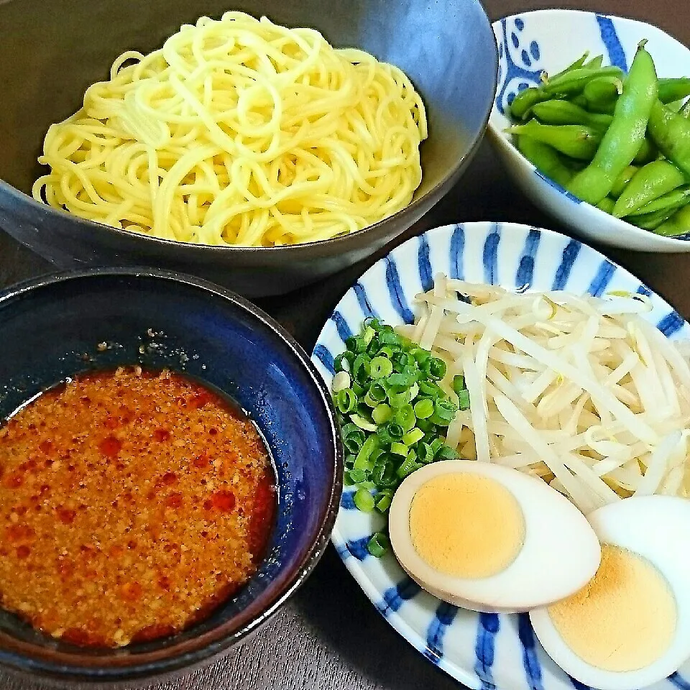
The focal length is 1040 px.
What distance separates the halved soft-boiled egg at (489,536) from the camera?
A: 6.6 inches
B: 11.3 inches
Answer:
B
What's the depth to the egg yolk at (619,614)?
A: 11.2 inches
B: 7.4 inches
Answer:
A
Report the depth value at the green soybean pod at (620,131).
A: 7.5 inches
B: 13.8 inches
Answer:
B
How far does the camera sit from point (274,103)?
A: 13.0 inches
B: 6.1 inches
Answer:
A
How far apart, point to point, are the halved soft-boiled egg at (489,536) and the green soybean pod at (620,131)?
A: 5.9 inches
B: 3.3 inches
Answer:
A
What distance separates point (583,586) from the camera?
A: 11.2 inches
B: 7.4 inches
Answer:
A
